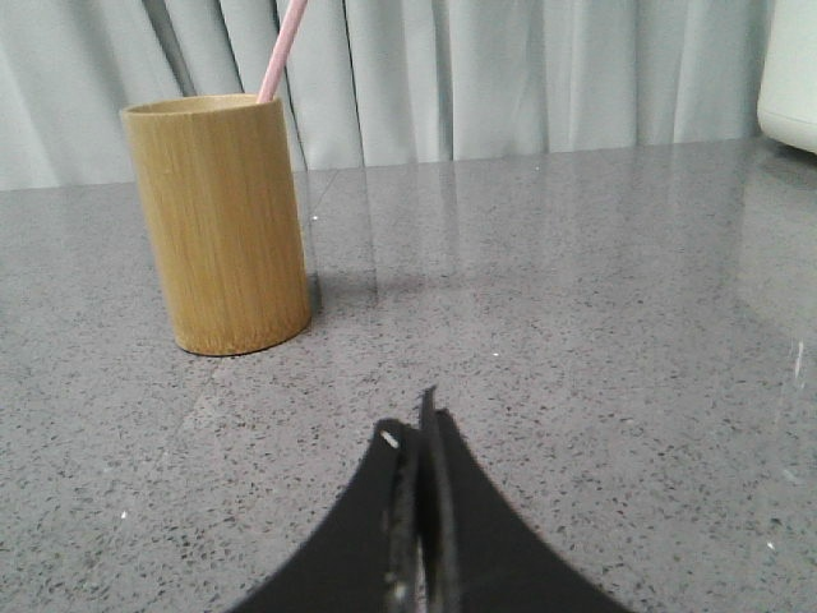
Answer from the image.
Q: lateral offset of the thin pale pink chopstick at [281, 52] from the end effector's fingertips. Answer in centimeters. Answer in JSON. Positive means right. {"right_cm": -6.7}
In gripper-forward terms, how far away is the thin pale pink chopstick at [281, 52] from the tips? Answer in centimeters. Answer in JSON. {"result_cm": 24.2}
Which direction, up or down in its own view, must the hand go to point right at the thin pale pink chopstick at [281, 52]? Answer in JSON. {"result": "up"}
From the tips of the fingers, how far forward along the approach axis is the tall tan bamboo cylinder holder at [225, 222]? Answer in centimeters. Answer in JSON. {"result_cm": 21.2}
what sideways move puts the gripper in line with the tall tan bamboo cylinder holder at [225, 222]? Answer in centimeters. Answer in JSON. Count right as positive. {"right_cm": -9.5}
